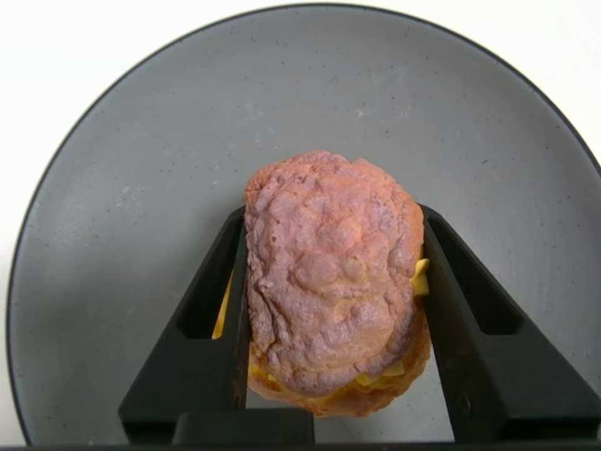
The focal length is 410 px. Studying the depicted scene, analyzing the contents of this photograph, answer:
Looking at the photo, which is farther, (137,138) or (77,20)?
(77,20)

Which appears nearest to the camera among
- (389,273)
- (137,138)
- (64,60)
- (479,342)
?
(479,342)

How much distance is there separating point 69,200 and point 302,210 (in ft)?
0.404

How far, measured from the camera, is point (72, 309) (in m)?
0.165

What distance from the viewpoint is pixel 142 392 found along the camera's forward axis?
0.223ft

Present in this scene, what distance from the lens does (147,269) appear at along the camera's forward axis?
0.170 metres

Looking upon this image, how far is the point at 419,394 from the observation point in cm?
15.5

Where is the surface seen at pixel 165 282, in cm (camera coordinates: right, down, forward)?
(-5.7, 2.4, 17.0)

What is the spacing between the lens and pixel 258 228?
10.2 centimetres

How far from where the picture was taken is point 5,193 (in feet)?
0.642

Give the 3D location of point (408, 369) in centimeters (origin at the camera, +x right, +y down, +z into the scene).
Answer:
(2.7, 3.6, 10.1)

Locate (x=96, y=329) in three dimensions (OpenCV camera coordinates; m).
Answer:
(-0.084, 0.043, 0.165)

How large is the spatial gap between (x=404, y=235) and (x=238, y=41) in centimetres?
12.3

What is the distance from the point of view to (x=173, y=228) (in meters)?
0.173

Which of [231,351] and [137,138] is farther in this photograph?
[137,138]

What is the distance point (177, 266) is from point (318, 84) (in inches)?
3.87

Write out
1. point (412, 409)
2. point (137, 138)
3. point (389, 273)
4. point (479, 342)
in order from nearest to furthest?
point (479, 342) → point (389, 273) → point (412, 409) → point (137, 138)

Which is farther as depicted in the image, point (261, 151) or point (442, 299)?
point (261, 151)

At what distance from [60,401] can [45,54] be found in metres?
0.170

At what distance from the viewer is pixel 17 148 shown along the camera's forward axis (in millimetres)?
199

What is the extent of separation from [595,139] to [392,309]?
0.138 meters

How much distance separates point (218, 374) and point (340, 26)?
0.494ft

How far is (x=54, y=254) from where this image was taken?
0.167 metres
